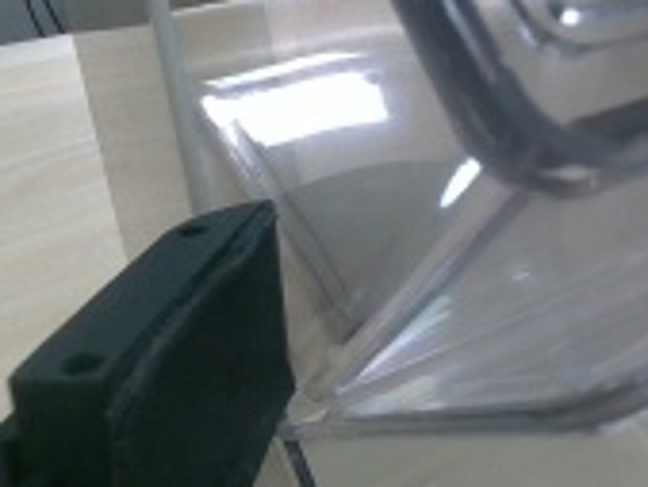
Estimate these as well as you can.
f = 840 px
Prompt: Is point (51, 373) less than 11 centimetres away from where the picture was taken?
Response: Yes

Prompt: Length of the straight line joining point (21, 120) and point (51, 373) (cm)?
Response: About 34.3 centimetres.

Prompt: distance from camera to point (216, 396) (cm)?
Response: It's about 8.6 centimetres away.

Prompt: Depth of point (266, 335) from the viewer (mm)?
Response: Point (266, 335) sits about 96 millimetres away.

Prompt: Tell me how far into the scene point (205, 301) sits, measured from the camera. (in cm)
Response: 8.3 centimetres.

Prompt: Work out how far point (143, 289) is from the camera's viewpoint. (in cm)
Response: 8.4 centimetres from the camera.

